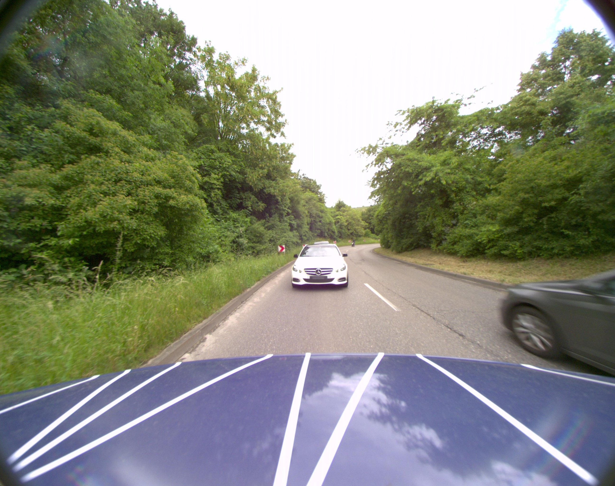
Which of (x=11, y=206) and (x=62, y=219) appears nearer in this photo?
(x=11, y=206)

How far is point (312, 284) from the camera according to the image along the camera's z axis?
6.53m

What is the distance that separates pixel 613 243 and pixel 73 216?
1299cm

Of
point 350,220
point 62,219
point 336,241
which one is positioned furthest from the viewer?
point 350,220

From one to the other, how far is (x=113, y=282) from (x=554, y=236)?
13.8 metres

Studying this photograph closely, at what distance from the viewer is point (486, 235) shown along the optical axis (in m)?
9.86

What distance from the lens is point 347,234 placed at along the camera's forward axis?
5784 cm

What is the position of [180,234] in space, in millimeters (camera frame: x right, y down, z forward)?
(-4011, -339, 6783)

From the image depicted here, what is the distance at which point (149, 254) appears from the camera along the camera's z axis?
577 centimetres

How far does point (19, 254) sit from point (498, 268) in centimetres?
1372

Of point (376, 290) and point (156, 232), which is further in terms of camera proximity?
point (376, 290)

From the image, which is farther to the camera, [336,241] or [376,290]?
[336,241]

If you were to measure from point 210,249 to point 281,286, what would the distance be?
3667 mm

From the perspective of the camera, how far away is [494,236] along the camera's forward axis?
898cm

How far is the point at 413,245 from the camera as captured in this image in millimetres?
19101

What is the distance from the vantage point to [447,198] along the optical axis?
40.7 ft

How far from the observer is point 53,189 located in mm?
4174

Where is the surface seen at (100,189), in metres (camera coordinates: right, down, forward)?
(-4.25, -1.15, 4.41)

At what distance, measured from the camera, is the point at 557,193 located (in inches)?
256

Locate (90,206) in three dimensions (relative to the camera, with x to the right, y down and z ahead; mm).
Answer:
(-4245, -750, 4212)

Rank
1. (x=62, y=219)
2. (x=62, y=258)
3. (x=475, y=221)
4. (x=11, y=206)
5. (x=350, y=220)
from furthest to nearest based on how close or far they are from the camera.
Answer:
(x=350, y=220), (x=475, y=221), (x=62, y=219), (x=62, y=258), (x=11, y=206)

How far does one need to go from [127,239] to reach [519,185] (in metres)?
11.5

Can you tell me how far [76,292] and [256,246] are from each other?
975 centimetres
